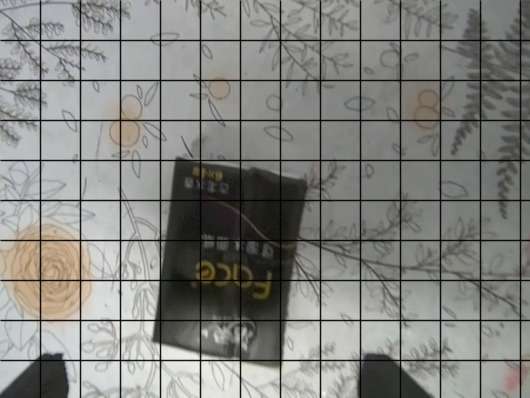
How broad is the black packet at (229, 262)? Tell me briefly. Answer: Somewhere near 4.4 cm.
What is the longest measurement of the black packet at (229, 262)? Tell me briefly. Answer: Best guess, 6.2 cm.
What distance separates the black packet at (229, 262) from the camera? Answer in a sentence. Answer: It's roughly 12.5 cm from the lens.
